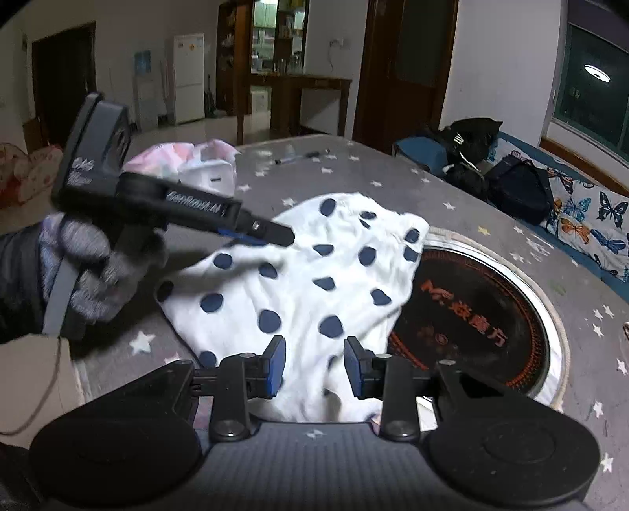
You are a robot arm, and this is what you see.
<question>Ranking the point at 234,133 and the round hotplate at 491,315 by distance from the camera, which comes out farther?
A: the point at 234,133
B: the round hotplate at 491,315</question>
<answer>A</answer>
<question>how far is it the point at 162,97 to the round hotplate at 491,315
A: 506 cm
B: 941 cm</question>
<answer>A</answer>
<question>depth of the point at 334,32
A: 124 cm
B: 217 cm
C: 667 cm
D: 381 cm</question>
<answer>B</answer>
